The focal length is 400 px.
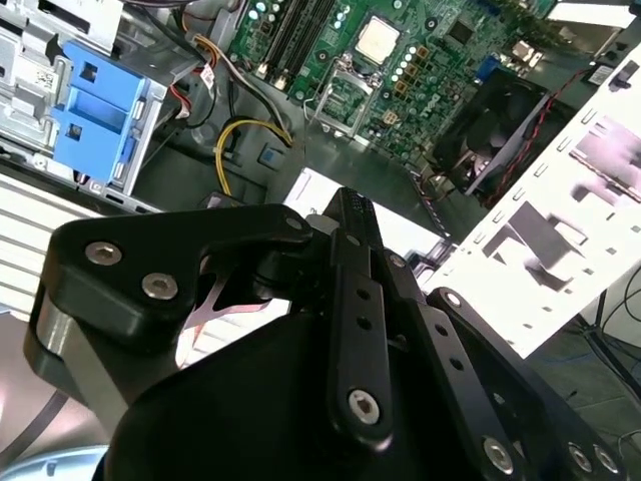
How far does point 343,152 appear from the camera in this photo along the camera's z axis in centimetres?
37.9

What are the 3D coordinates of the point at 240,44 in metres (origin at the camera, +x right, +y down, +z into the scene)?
(-0.075, -0.184, 0.375)

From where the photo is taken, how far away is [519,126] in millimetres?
281

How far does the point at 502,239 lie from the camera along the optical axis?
475 mm

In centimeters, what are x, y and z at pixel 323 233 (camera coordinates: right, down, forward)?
(0.1, -0.1, 12.6)

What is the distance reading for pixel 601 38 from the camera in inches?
11.42

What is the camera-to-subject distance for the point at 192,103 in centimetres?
41.0

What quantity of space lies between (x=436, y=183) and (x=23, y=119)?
0.352 m

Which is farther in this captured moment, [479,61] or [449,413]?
[479,61]

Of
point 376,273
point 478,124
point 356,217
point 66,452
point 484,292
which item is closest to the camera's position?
point 376,273

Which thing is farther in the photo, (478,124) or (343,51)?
(343,51)

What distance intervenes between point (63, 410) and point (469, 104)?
0.504 m

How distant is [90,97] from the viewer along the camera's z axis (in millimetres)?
253

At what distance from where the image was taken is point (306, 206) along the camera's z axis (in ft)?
1.023

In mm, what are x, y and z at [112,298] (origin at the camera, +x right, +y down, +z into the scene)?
(-36, 10, 69)

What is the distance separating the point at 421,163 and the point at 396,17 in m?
0.148

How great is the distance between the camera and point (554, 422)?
0.277 feet

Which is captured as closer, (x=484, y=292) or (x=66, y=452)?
(x=66, y=452)

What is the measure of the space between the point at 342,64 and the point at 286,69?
54 mm

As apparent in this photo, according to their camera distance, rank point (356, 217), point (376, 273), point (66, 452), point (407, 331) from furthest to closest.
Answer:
point (66, 452) > point (356, 217) > point (376, 273) > point (407, 331)

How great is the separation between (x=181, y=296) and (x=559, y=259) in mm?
384

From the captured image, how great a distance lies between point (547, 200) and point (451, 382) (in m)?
0.488

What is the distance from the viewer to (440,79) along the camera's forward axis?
1.306 feet
